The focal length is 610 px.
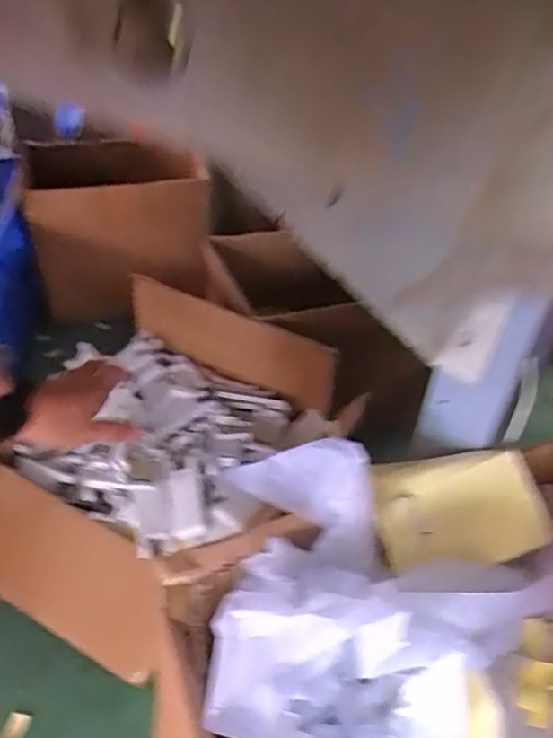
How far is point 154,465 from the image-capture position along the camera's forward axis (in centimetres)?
75.7

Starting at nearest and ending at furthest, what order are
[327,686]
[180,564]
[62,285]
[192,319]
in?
[327,686] → [180,564] → [192,319] → [62,285]

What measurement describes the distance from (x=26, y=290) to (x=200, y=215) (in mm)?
397

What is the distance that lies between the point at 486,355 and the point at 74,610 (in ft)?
1.771

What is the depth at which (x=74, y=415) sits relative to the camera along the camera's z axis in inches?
19.50

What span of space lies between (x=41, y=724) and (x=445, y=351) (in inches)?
24.10

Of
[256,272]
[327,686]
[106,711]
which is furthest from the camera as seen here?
[256,272]

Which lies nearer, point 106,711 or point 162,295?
point 106,711

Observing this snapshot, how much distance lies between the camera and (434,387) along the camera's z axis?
0.427m

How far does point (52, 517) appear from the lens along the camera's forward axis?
2.500 ft

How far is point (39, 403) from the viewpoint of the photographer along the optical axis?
1.626ft

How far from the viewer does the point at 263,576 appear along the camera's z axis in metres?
0.326

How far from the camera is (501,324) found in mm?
378

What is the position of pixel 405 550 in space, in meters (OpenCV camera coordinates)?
(0.087, 0.123, 0.403)

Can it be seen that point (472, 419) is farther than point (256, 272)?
No

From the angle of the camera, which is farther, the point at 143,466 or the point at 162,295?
the point at 162,295

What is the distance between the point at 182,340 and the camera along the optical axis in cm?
90.7

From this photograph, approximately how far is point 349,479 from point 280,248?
2.425 feet

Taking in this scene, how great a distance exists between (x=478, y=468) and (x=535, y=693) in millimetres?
145

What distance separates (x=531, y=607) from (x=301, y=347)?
48.9 cm

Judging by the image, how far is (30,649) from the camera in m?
0.724

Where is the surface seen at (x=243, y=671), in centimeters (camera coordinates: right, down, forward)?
(-1.5, 14.2, 27.6)

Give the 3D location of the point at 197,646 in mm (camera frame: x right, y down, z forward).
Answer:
(-43, 155, 330)
